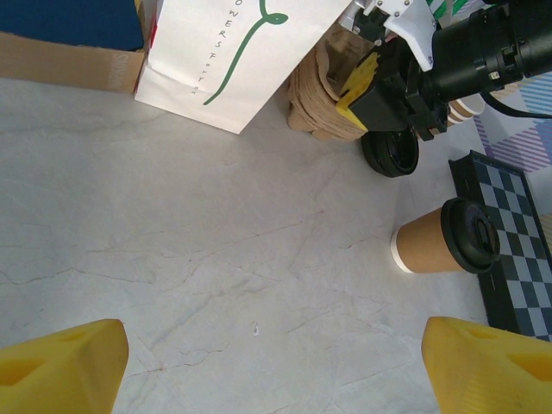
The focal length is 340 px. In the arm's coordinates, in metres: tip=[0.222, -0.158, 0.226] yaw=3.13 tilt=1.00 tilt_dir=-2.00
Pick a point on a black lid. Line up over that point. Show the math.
Black lid: at (470, 233)
Spot straight below the gripper: (125, 352)
Offset right in the image ≈ 0.311 m
Offset up in the image ≈ 0.118 m
Image right, in the arm's axes = (cos(yaw), sin(yaw)) = (cos(3.13), sin(3.13)) = (-1.000, 0.012)
Image up, in the arm's axes = (-sin(yaw), cos(yaw)) = (-0.012, -1.000)
Move = offset right · image right + offset up · image up = 0.311 · (-1.000, 0.012) + 0.118 · (-0.012, -1.000) = (-0.312, -0.114) m
Goal = tip + move = (0.222, -0.158) + (-0.312, -0.114) = (-0.090, -0.272) m
Length of the move = √((-0.312)² + (-0.114)²) = 0.332 m
Already lined up (within 0.02 m)? 0.332 ≥ 0.02, so no
